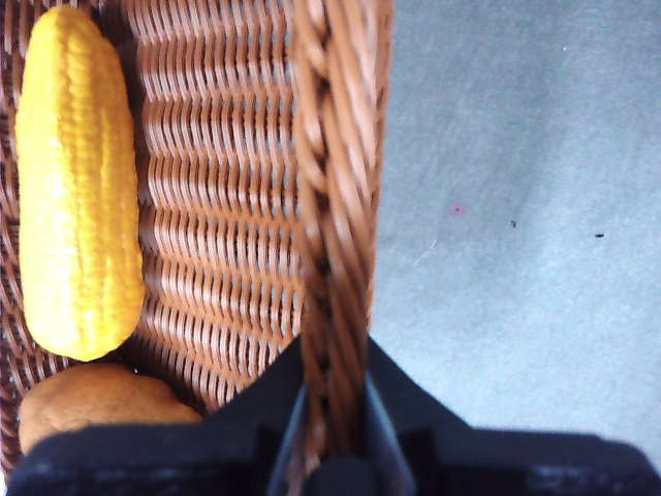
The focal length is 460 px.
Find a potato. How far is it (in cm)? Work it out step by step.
Position in the image: (94, 404)
Opposite edges: (19, 415), (169, 387)
Apparent span = sqrt((169 - 19)**2 + (415 - 387)**2) = 153 px
True span ~ 6.3 cm
Depth = focal length * true span / apparent span = 460 * 6.3 / 153 = 18.9 cm
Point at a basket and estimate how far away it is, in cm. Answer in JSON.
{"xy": [239, 207], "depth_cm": 17.4}
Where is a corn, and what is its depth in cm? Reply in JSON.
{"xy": [77, 186], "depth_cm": 17.9}
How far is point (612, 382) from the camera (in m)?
0.315
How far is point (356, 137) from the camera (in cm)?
8.7
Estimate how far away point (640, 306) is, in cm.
30.6
